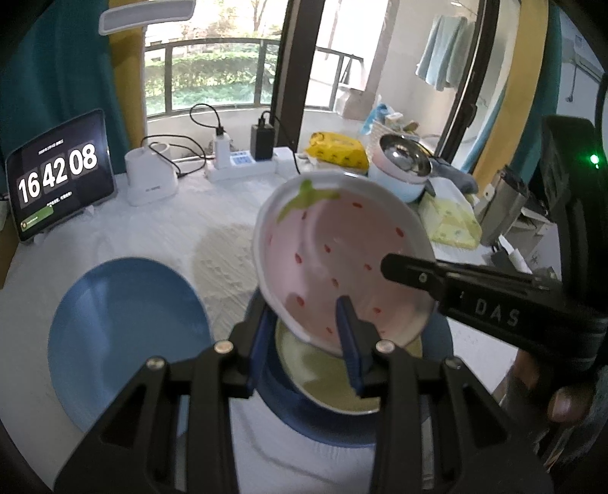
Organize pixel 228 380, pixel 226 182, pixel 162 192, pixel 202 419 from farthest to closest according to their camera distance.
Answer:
pixel 226 182
pixel 162 192
pixel 228 380
pixel 202 419

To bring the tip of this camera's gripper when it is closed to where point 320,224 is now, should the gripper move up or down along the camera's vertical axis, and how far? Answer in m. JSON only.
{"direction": "up", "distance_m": 0.050}

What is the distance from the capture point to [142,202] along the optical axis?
32.8cm

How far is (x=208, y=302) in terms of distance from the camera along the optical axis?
0.24 meters

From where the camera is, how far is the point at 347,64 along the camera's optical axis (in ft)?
5.82

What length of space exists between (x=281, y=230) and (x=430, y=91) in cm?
264.3

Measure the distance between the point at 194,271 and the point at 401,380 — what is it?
0.852ft

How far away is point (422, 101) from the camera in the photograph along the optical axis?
1912 mm

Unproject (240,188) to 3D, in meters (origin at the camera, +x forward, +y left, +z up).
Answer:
(0.399, 0.110, 0.102)

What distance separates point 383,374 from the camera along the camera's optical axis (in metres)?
0.07

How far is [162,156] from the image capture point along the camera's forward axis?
0.33 metres

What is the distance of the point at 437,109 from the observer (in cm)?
178.9

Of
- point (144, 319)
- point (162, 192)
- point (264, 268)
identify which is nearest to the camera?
point (264, 268)

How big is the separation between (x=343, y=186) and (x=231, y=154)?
0.36m

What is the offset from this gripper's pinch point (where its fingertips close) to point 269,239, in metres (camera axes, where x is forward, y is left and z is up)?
(0.006, 0.019, 0.038)

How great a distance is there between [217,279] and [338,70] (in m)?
2.35

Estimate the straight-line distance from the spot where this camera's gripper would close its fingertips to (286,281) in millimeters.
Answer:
28

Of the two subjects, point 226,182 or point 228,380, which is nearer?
point 228,380

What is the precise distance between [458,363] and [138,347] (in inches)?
10.03

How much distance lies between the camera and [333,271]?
176 mm

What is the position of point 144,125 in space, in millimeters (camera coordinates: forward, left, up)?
(335, 311, 237)

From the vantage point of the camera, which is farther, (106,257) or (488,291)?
(106,257)

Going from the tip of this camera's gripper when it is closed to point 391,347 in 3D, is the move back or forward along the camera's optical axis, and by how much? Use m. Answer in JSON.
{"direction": "back", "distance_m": 0.053}

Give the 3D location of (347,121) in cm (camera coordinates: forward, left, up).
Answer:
(204.8, -44.6, 123.3)

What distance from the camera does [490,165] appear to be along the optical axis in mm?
750

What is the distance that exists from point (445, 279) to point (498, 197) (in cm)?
41.3

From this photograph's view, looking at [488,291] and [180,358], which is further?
[180,358]
